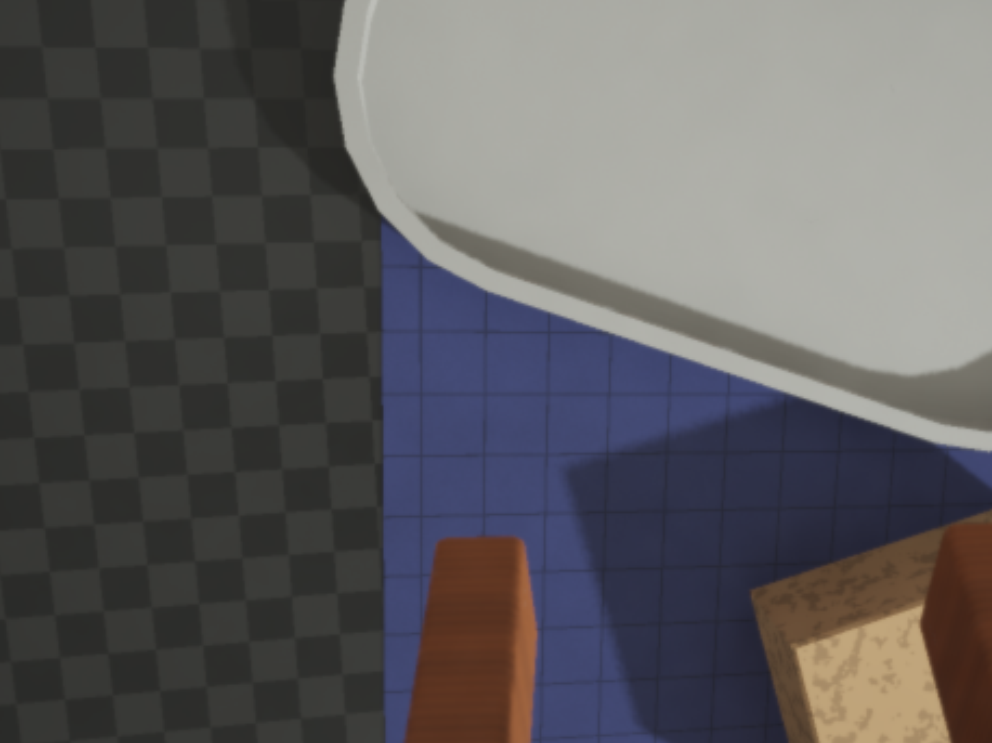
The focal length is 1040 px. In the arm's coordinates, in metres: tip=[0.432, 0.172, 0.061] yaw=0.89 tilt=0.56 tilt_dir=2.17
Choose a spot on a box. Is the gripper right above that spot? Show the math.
Box: pixel (889, 702)
Spot straight below the gripper: (595, 395)
Offset right in the image ≈ 0.054 m
Offset up in the image ≈ -0.062 m
Image right, in the arm's axes = (cos(yaw), sin(yaw)) = (cos(0.89), sin(0.89)) = (0.629, 0.777)
Image up, in the arm's axes = (-sin(yaw), cos(yaw)) = (-0.777, 0.629)
Move = offset right × image right + offset up × image up = 0.054 × (0.629, 0.777) + (-0.062) × (-0.777, 0.629) = (0.082, 0.003) m
New position = tip + move = (0.432, 0.172) + (0.082, 0.003) = (0.514, 0.175) m
Distance to move = √(0.082² + 0.003²) = 0.082 m
Lined up (within 0.02 m)? 0.082 ≥ 0.02, so no
